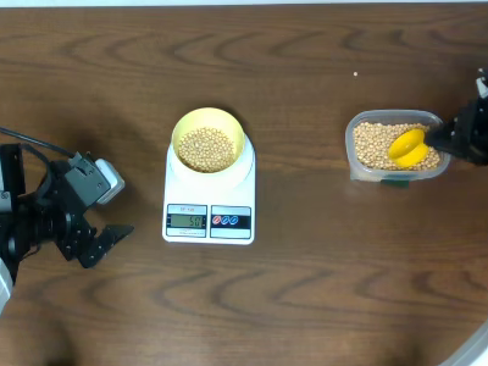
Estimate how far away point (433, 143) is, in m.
0.82
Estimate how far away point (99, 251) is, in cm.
69.8
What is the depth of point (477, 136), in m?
0.74
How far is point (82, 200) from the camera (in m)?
0.70
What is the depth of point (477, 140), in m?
0.74
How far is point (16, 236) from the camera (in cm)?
55.9
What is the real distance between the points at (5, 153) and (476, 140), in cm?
59.9
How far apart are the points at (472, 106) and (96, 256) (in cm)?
53.3
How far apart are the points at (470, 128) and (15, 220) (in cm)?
58.6
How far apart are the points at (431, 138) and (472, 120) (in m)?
0.10
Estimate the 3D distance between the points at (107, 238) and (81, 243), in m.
0.03
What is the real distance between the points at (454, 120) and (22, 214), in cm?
60.7
